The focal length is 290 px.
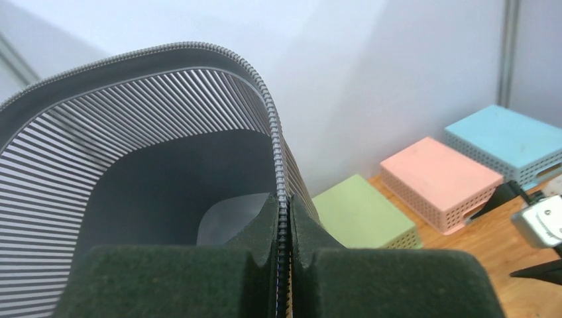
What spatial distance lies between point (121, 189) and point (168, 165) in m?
0.048

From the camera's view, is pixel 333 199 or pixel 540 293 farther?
pixel 333 199

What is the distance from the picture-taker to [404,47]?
2.658 ft

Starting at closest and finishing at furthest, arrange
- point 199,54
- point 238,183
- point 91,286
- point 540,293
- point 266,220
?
point 91,286
point 266,220
point 199,54
point 238,183
point 540,293

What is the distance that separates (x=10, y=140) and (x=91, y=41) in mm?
495

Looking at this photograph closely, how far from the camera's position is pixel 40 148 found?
0.225 metres

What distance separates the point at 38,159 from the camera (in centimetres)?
22.5

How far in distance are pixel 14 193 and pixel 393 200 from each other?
0.866m

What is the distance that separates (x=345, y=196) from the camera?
85.3 cm

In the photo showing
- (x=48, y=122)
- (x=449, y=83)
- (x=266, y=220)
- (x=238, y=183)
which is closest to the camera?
(x=266, y=220)

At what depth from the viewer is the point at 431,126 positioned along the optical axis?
3.209ft

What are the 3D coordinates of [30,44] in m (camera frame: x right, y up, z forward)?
(-0.514, 0.237, 0.569)

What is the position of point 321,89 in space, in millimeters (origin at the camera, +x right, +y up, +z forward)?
(98, 203, 796)

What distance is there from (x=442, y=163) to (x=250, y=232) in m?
0.865

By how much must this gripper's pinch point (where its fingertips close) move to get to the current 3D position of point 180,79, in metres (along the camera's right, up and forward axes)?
(-0.077, 0.080, 0.061)

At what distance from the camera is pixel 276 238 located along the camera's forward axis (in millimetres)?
87

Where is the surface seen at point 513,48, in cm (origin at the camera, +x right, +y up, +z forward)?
(71.4, 35.6, 88.7)

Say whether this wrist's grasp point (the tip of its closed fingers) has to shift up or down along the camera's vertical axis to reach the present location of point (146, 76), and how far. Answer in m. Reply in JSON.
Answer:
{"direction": "up", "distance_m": 0.082}

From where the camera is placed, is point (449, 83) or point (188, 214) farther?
point (449, 83)

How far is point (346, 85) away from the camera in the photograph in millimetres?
814

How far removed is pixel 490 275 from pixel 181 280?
2.608 ft

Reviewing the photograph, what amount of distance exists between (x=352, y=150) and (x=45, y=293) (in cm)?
82.7

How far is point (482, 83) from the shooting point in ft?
3.135

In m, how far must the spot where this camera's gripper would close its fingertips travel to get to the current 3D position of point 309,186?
0.799

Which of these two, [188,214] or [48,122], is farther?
[188,214]

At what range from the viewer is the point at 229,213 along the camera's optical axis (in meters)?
0.306

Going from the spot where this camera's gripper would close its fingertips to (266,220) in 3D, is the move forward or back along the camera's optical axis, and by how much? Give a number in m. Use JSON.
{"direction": "back", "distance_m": 0.047}
